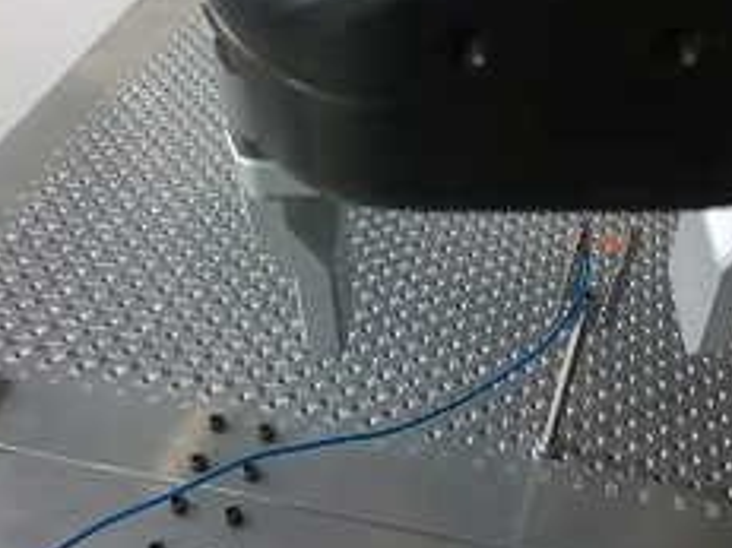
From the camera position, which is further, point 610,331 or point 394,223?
point 394,223

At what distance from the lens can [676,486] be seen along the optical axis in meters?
0.561

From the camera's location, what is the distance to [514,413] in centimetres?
59.9

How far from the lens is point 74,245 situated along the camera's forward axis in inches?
27.41

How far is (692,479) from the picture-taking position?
0.565m

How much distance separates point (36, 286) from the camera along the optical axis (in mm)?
663

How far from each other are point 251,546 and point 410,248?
0.275 meters

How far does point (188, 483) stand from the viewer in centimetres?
54.2

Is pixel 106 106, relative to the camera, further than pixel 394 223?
Yes

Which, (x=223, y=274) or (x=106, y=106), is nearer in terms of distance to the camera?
(x=223, y=274)

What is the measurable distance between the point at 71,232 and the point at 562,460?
382mm

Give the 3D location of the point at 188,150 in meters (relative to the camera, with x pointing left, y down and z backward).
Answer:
(0.143, -0.100, -0.798)

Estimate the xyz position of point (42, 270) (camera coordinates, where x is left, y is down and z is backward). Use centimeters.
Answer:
(21.8, -0.2, -67.5)

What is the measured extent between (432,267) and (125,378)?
0.752 ft

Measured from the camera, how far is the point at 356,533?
0.527 metres

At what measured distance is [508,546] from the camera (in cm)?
52.5

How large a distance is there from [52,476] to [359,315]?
0.719 ft
